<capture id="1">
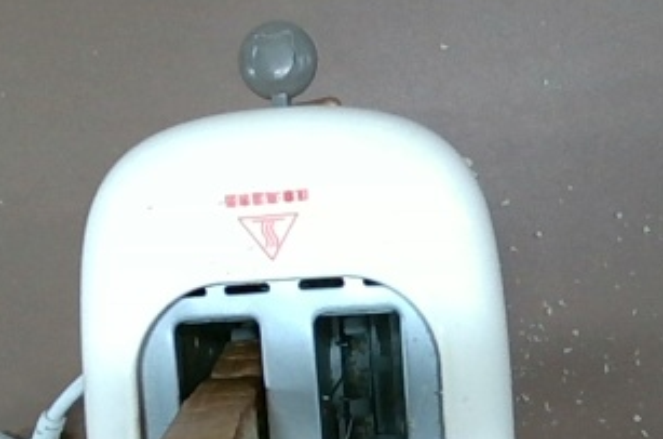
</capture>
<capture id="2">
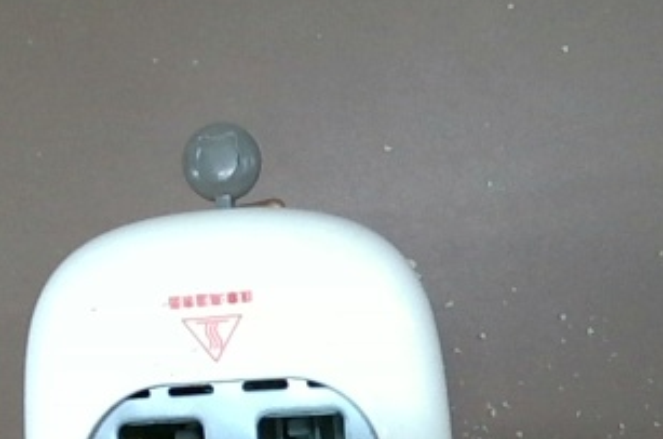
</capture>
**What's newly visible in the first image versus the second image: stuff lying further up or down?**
down

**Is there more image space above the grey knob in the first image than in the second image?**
no

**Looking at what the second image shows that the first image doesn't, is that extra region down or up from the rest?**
up

